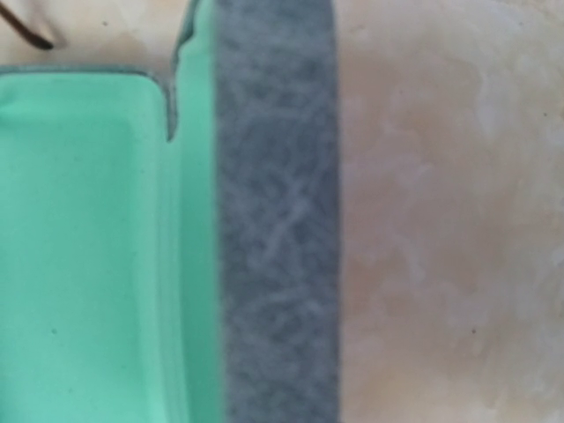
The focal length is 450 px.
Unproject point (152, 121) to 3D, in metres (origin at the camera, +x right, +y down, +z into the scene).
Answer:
(-0.037, -0.027, 0.130)

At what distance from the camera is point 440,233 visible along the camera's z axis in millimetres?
165

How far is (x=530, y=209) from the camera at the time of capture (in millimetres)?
176

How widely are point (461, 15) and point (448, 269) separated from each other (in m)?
0.102

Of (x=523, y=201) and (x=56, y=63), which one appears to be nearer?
(x=56, y=63)

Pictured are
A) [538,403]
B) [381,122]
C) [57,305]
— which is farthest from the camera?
[538,403]

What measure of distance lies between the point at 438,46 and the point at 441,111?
0.026m

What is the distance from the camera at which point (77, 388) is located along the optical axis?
0.124 meters

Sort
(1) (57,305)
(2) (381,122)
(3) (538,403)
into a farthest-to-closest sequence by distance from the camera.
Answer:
1. (3) (538,403)
2. (2) (381,122)
3. (1) (57,305)

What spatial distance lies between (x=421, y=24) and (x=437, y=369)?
13.5cm

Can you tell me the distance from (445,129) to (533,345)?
104 millimetres

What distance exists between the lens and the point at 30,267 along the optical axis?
0.122 metres

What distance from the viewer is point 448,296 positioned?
166 millimetres

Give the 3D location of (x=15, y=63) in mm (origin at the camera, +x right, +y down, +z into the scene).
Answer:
(-84, -47, 128)

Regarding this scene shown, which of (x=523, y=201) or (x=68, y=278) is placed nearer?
(x=68, y=278)

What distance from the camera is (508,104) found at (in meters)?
0.172

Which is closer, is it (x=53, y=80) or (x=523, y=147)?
(x=53, y=80)

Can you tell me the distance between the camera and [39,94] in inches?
4.75

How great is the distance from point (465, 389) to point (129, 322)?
0.442 feet

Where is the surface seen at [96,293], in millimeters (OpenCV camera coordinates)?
(-53, 24, 126)

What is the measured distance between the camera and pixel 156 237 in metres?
0.129

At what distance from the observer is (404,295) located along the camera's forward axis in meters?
0.162
